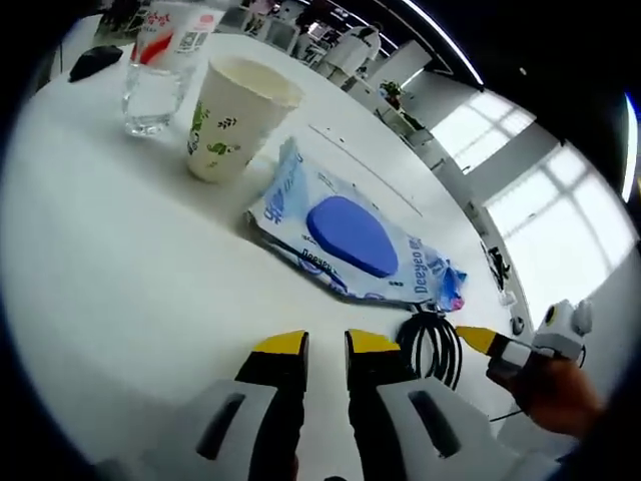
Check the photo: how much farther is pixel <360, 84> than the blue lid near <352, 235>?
1983 mm.
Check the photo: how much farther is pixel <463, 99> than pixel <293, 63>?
2447 mm.
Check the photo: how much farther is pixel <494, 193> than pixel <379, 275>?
1825 mm.
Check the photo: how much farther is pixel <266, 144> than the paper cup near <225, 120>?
109 mm.
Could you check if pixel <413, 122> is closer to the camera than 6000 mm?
Yes.
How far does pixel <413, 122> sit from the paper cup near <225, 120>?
3472 mm.
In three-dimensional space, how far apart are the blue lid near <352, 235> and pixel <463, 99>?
4888 mm.
